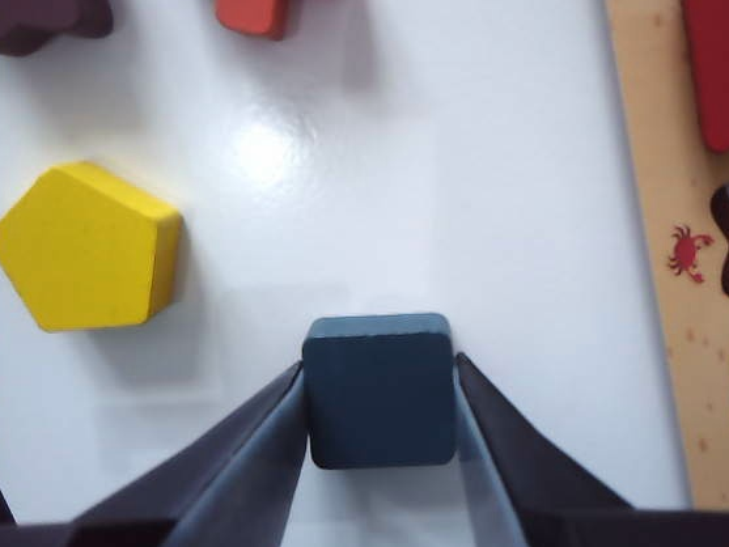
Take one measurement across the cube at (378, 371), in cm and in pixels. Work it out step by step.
True size ~ 2.9 cm
Edge pixels: (376, 316), (383, 467)
Apparent size = sqrt((383 - 376)**2 + (467 - 316)**2) = 151 px
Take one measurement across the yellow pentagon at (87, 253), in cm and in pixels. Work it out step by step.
True size ~ 3.2 cm
Edge pixels: (87, 162), (87, 329)
Apparent size = 329 - 162 = 167 px
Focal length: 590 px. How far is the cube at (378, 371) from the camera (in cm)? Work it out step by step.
Distance = focal length * true size / apparent size = 590 * 2.9 / 151 = 11.3 cm
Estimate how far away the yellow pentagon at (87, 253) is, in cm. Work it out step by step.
Distance = focal length * true size / apparent size = 590 * 3.2 / 167 = 11.3 cm
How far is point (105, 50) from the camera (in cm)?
11.1
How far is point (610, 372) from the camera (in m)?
0.130
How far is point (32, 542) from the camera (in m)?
0.042
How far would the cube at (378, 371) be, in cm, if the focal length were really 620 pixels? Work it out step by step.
Distance = focal length * true size / apparent size = 620 * 2.9 / 151 = 11.9 cm
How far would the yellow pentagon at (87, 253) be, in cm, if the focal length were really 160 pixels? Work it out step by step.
Distance = focal length * true size / apparent size = 160 * 3.2 / 167 = 3.1 cm
